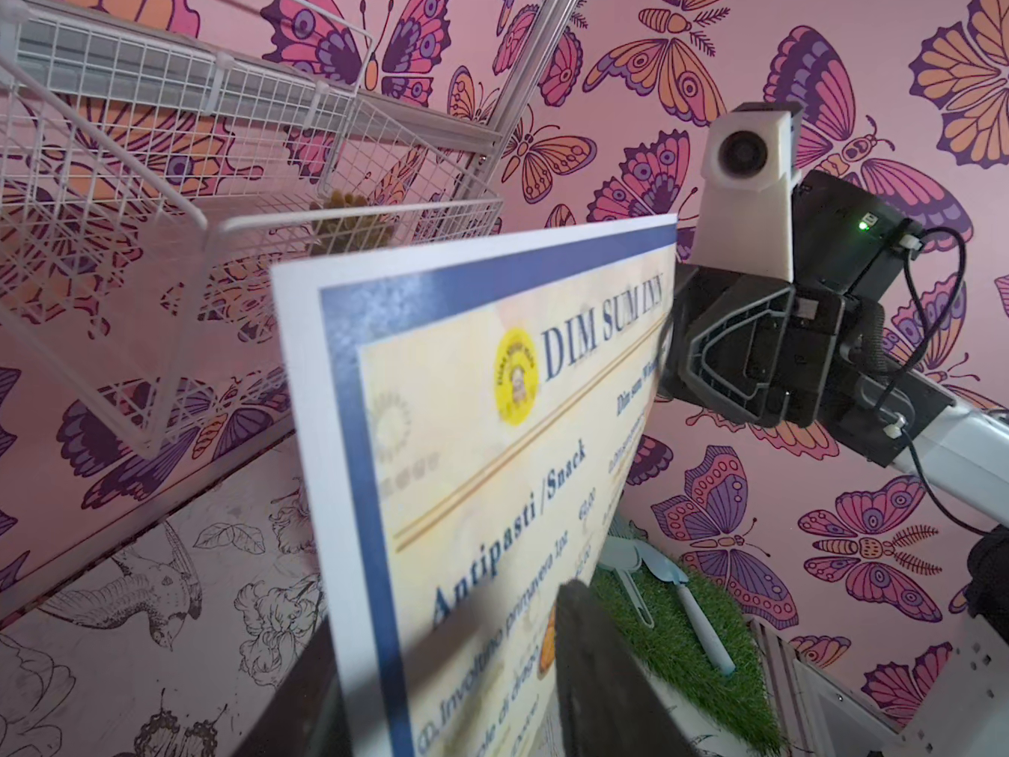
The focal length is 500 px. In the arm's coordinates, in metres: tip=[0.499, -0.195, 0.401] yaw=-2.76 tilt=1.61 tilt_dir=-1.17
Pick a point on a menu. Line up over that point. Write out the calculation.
Menu: at (471, 356)
Spot straight below the gripper: (470, 606)
Gap right in the picture ≈ -0.019 m
Gap up in the picture ≈ 0.002 m
Picture right, in the arm's axes = (cos(yaw), sin(yaw)) = (cos(-2.76), sin(-2.76)) = (-0.928, -0.372)
Picture up, in the arm's axes = (-sin(yaw), cos(yaw)) = (0.372, -0.928)
Move = gap right * picture right + gap up * picture up = -0.019 * (-0.928, -0.372) + 0.002 * (0.372, -0.928) = (0.018, 0.005) m
New position = tip + move = (0.499, -0.195) + (0.018, 0.005) = (0.517, -0.190) m
Length of the move = sqrt(0.018^2 + 0.005^2) = 0.019 m
Already lined up (within 0.02 m)? 0.019 < 0.02, so yes
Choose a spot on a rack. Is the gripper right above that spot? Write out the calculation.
Rack: at (251, 178)
Spot straight below the gripper: (470, 606)
Gap right in the picture ≈ -0.168 m
Gap up in the picture ≈ 0.352 m
Picture right, in the arm's axes = (cos(yaw), sin(yaw)) = (cos(-2.76), sin(-2.76)) = (-0.928, -0.372)
Picture up, in the arm's axes = (-sin(yaw), cos(yaw)) = (0.372, -0.928)
Move = gap right * picture right + gap up * picture up = -0.168 * (-0.928, -0.372) + 0.352 * (0.372, -0.928) = (0.287, -0.264) m
New position = tip + move = (0.499, -0.195) + (0.287, -0.264) = (0.786, -0.459) m
Length of the move = sqrt(0.287^2 + (-0.264)^2) = 0.390 m
Lined up (within 0.02 m)? 0.390 >= 0.02, so no
